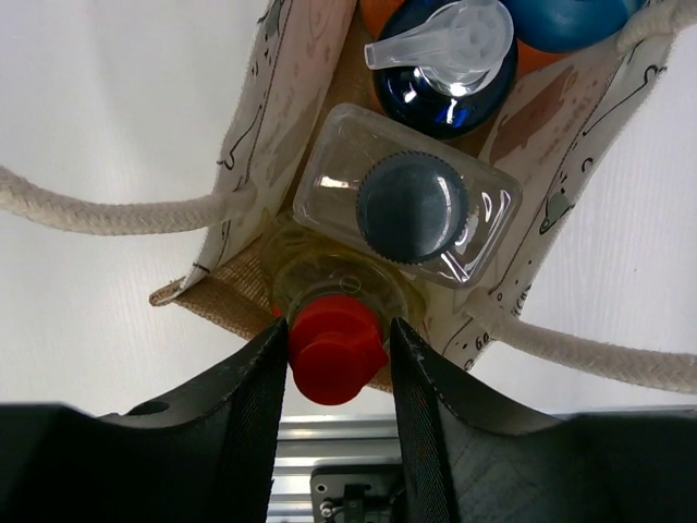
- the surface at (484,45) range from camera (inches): 4.7
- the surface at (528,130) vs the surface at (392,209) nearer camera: surface at (392,209)
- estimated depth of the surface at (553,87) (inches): 8.4
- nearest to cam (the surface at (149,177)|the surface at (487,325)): surface at (487,325)
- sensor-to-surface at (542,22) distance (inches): 6.0
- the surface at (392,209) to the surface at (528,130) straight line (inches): 5.3
